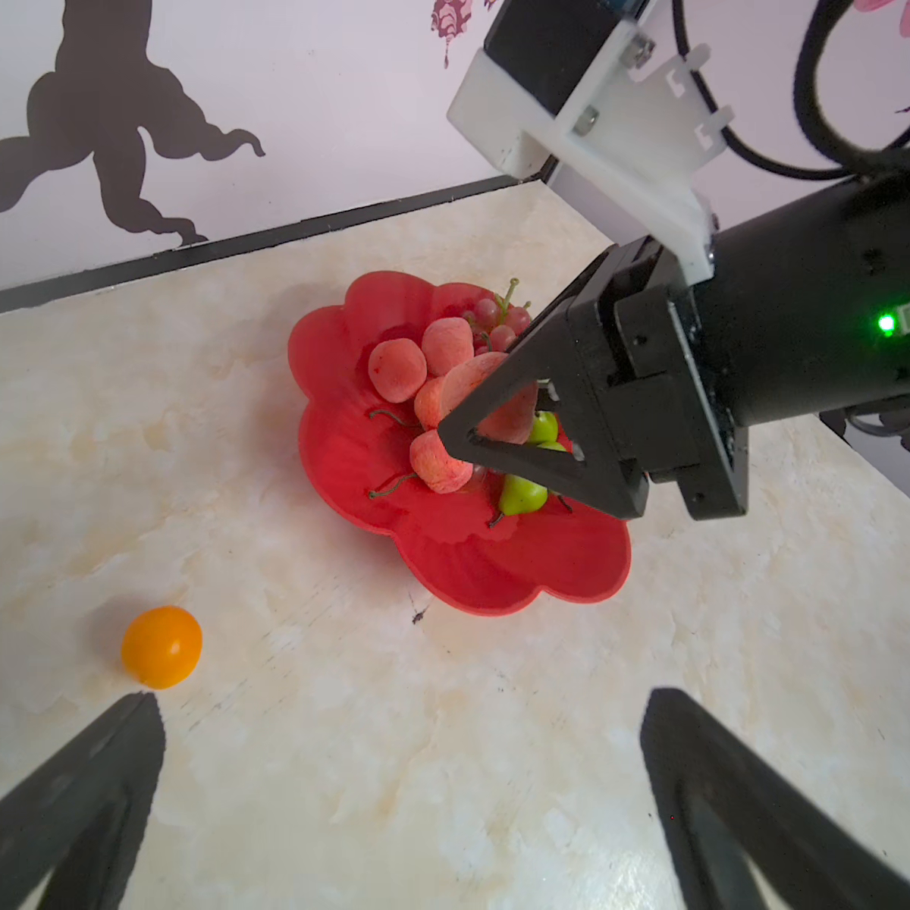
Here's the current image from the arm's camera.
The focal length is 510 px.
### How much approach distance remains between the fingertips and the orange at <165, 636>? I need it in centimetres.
10.0 centimetres

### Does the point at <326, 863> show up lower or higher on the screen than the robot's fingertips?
lower

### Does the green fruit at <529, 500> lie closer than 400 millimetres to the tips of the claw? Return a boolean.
true

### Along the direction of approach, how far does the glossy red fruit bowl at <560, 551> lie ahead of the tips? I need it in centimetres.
19.4 centimetres

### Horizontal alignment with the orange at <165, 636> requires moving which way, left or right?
left

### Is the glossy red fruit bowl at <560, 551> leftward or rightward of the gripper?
right

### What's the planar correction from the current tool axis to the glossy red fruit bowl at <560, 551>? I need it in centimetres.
10.6 centimetres to the right, 12.1 centimetres down

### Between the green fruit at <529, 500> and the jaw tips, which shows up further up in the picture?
the green fruit at <529, 500>

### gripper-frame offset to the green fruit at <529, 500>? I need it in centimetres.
9.2 centimetres to the right, 10.5 centimetres down, 22.4 centimetres forward

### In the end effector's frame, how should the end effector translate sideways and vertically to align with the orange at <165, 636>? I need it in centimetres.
9.9 centimetres to the left, 8.6 centimetres down

